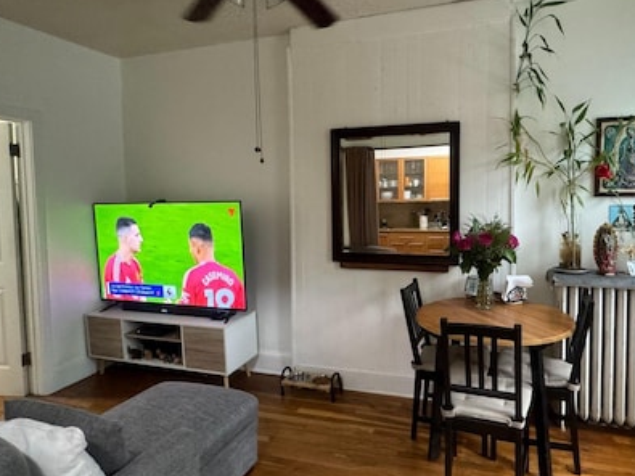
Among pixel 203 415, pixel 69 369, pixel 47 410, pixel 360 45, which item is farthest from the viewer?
pixel 69 369

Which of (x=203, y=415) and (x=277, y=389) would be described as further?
(x=277, y=389)

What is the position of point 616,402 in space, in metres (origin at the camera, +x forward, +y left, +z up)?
(2.22, -1.70, -0.93)

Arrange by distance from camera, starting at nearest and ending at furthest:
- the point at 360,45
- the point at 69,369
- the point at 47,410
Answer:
1. the point at 47,410
2. the point at 360,45
3. the point at 69,369

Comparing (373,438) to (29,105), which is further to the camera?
(29,105)

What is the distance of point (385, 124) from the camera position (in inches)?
112

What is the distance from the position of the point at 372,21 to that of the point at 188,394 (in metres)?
2.54

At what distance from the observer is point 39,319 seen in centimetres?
330

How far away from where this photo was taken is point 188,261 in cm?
326

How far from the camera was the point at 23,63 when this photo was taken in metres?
3.12

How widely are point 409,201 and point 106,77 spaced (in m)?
2.79

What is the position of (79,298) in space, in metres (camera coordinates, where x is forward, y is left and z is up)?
(3.58, 1.85, -0.47)

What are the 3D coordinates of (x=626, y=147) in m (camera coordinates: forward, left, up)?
(2.30, -1.86, 0.55)

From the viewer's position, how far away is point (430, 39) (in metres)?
2.66

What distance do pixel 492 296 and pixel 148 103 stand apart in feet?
10.4

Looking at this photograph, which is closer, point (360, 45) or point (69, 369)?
point (360, 45)

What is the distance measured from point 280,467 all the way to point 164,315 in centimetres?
158

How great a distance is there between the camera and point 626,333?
7.10 feet

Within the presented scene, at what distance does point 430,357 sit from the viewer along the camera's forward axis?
2.31m

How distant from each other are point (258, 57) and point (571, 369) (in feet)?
9.78

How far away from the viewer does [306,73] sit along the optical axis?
303cm

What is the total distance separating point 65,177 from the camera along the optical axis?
342cm

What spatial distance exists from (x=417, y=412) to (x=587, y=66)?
2.31m
